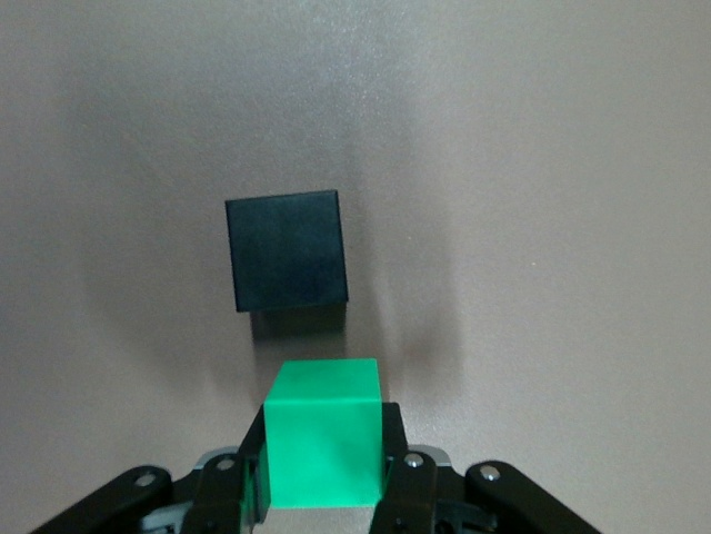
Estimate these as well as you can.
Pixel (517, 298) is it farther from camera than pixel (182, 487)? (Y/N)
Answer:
Y.
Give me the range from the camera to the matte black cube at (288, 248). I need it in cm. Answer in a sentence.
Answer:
The matte black cube at (288, 248) appears at a camera distance of 12.5 cm.
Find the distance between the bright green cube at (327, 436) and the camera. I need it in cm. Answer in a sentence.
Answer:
The distance from the camera to the bright green cube at (327, 436) comes out to 12.2 cm.
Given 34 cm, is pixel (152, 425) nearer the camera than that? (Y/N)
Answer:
Y.
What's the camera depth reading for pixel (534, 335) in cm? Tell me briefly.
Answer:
Pixel (534, 335) lies at roughly 16.8 cm from the camera.
